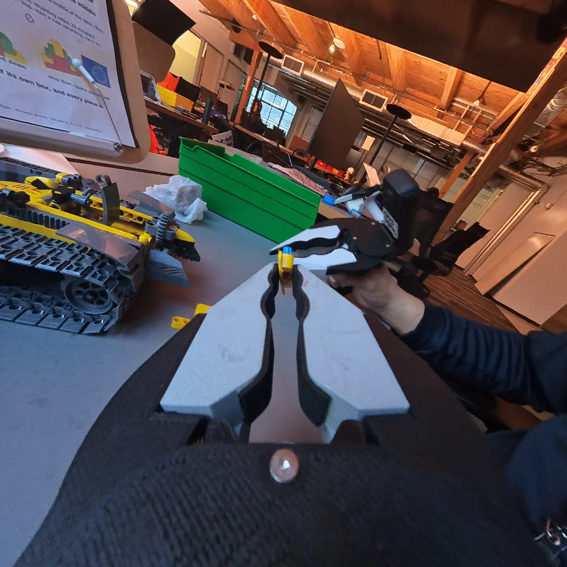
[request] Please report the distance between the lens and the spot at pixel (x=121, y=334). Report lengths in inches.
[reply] Looks like 7.6 inches.
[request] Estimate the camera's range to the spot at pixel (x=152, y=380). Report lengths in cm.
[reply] Approximately 7.0 centimetres.
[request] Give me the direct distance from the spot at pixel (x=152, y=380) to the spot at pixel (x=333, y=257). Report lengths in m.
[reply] ~0.273 metres
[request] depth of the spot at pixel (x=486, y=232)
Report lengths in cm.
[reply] Around 269.0 centimetres.
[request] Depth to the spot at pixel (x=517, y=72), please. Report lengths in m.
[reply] Approximately 3.013 metres.
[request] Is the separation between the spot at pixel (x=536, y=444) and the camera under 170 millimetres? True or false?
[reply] False.
